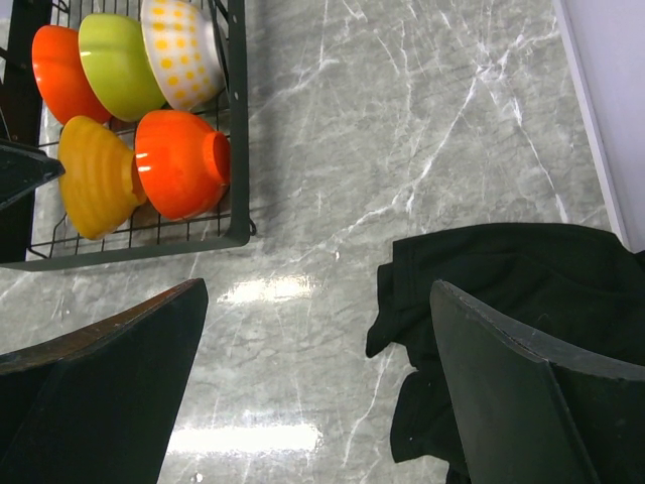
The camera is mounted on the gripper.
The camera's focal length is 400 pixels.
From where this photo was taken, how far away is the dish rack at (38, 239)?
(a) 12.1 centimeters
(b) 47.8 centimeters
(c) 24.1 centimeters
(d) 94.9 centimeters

b

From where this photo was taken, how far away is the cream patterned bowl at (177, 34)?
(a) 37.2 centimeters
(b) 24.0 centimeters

a

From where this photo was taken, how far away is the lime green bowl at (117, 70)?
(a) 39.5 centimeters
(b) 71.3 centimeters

a

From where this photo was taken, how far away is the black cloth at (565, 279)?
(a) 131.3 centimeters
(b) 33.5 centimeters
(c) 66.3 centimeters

b

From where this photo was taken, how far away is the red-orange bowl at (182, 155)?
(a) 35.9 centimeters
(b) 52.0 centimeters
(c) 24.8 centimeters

a

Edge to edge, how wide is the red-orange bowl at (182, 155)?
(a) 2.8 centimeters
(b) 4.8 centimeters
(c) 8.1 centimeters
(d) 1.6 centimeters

c

